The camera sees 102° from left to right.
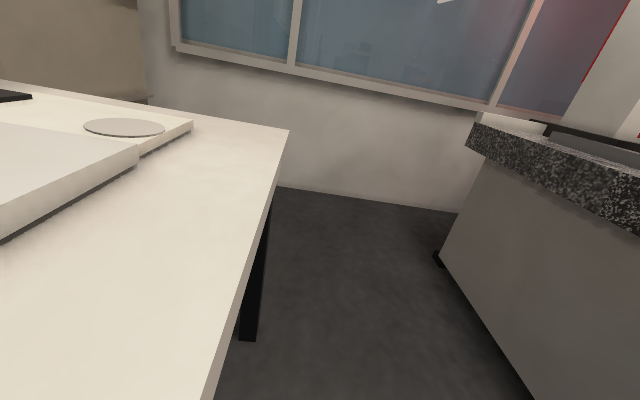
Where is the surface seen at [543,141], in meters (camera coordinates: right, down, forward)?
(0.863, -0.226, 1.010)

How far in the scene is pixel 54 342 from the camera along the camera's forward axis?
0.460ft

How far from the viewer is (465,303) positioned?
50.96 inches

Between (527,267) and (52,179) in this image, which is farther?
(527,267)

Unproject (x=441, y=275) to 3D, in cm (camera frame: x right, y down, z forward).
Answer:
(67.7, 42.1, 145.8)

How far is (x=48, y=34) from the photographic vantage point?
0.975m

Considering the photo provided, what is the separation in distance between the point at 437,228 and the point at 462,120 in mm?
810

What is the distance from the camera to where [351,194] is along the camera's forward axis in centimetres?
215.6

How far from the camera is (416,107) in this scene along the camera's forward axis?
185.7 centimetres

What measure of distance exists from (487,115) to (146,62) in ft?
6.599

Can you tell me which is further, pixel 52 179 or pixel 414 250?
pixel 414 250

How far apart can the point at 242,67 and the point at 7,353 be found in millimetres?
1871

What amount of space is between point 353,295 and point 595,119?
1294 millimetres

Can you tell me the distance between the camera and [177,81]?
1.736 metres

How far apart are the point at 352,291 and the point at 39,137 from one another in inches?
45.61

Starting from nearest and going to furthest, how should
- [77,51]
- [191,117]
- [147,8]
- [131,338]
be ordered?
1. [131,338]
2. [191,117]
3. [77,51]
4. [147,8]

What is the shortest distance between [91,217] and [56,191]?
0.033m

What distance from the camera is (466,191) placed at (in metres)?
2.175

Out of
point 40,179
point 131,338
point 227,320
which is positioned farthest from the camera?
point 40,179

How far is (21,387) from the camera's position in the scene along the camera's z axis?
0.397ft

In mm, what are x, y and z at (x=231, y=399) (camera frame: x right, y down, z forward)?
(-258, 581, 762)

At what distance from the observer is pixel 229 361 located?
85.4 centimetres

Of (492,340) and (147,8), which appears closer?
(492,340)
